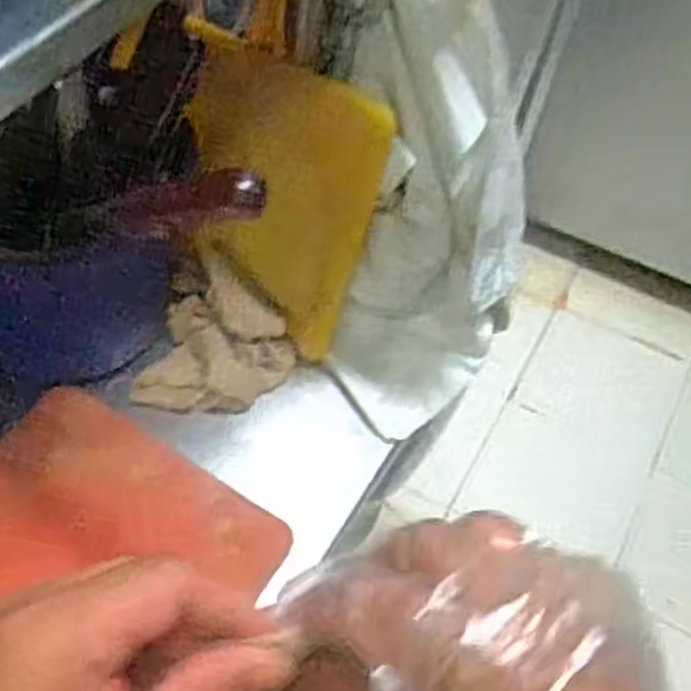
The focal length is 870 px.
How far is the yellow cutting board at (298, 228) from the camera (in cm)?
69.4
